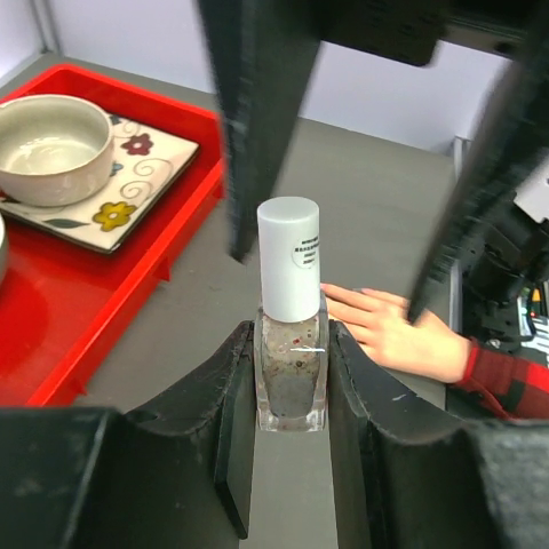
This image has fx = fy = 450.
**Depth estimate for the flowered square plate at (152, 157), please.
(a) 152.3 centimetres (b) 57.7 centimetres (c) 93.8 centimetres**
b

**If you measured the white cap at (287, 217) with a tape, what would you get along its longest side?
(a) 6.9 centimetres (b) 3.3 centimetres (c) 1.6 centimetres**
b

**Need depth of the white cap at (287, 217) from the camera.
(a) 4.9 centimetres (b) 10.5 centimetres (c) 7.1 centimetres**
b

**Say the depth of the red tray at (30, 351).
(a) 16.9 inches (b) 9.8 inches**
a

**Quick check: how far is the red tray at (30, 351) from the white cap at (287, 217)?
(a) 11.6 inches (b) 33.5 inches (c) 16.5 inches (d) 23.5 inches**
c

